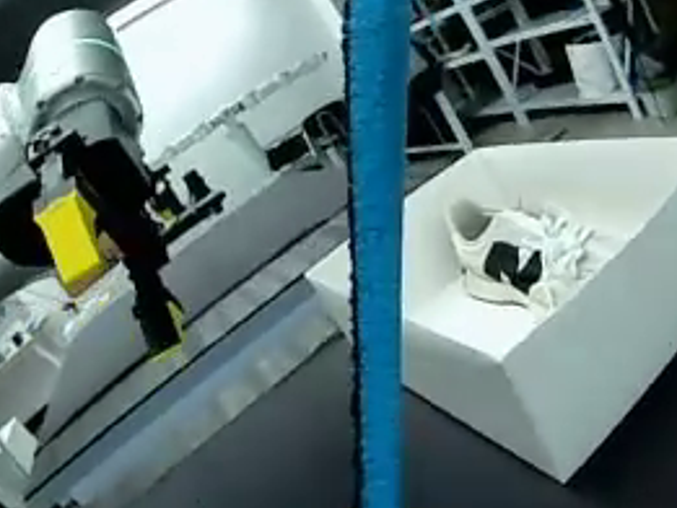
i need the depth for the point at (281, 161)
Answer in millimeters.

That's 3862 mm.

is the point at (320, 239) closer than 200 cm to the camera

Yes

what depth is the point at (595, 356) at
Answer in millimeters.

352 mm, roughly.

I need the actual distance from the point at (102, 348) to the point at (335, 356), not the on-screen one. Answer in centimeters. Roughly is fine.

That's roughly 122 cm.

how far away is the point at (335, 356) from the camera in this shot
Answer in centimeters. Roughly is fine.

Around 75 cm.

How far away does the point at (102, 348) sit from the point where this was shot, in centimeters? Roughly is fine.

Close to 168 cm.

